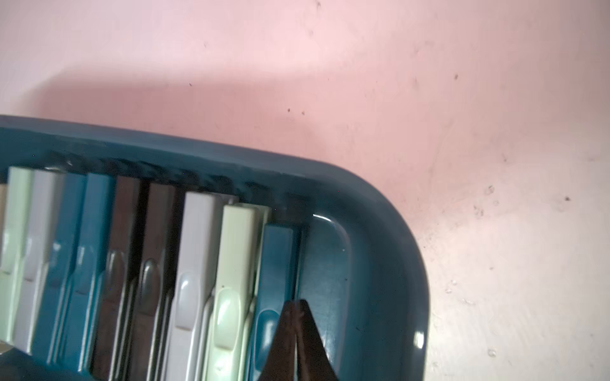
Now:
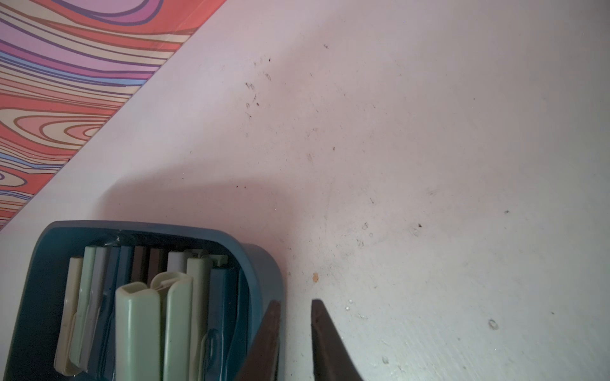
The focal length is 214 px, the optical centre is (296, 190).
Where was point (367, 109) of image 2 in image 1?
[515, 26]
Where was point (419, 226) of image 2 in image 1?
[567, 199]
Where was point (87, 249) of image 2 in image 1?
[14, 171]
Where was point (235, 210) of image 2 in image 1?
[285, 144]
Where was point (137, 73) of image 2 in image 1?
out of view
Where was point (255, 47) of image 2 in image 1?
out of view
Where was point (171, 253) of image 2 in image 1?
[191, 195]
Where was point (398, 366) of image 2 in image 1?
[508, 360]
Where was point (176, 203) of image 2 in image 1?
[179, 121]
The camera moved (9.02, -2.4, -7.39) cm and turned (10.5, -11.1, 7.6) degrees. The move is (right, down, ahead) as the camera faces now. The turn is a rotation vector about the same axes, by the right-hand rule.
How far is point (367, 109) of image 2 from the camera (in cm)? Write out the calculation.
Match in image 1: (515, 26)
Lens distortion: small, but non-square pixels can throw off triangulation
Depth ≈ 20.2 cm
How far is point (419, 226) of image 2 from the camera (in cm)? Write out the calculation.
Match in image 1: (567, 199)
Lens distortion: small
Without the rotation = (567, 199) rotated by (-10.5, 11.1, -7.6) degrees = (718, 196)
Disparity in x = 718 - 419 = 299 px
Pixels from centre = 718 - 296 = 422 px
Depth = (focal length · move right - pixels from centre · move ahead) / disparity = (214 · 9.02 - 422 · (-7.39)) / 299 = (1930.28 - (-3118.58)) / 299 = 5048.86 / 299 = 16.9 cm
